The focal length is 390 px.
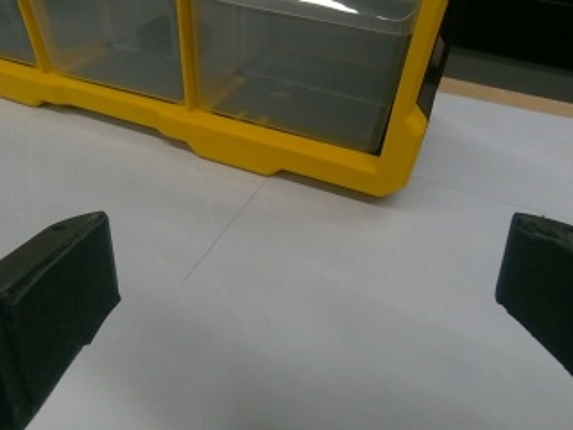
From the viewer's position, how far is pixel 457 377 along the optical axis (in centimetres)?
14.9

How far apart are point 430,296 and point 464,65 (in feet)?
4.931

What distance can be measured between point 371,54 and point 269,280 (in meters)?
0.115

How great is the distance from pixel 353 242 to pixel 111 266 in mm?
136

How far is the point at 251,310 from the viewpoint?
16.5 centimetres

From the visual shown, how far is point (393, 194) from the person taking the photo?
231 millimetres

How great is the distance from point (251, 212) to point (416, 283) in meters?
0.091

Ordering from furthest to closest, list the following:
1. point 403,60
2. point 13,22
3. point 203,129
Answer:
point 13,22 → point 203,129 → point 403,60

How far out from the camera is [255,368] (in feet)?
0.478

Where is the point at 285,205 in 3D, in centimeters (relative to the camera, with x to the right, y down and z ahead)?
(-0.1, -0.5, 21.8)

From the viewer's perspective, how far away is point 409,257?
7.66 inches

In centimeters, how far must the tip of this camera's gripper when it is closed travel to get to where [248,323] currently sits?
6.4

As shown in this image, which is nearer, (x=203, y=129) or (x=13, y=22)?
(x=203, y=129)

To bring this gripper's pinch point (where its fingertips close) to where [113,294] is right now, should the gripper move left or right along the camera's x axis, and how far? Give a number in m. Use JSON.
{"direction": "left", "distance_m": 0.043}

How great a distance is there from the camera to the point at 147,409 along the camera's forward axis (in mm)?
131

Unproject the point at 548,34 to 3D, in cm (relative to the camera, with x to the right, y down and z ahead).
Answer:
(84.7, -58.2, 127.7)

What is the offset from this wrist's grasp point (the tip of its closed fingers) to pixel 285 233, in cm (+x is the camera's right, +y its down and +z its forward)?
(-0.6, 0.3, 8.9)

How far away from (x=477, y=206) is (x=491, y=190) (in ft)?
0.073

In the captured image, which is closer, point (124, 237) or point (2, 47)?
point (124, 237)

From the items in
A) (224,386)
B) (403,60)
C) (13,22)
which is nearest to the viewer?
(224,386)

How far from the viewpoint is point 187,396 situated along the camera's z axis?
0.135 meters

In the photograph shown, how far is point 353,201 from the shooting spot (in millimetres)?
224

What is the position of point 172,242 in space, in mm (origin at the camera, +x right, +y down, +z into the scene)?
(-56, 14, 191)

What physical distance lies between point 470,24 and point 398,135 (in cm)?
145.3

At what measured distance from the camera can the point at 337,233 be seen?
8.04 inches

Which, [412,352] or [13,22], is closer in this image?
[412,352]

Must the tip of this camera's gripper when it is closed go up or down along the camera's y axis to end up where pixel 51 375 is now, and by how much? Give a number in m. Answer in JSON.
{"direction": "down", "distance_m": 0.021}
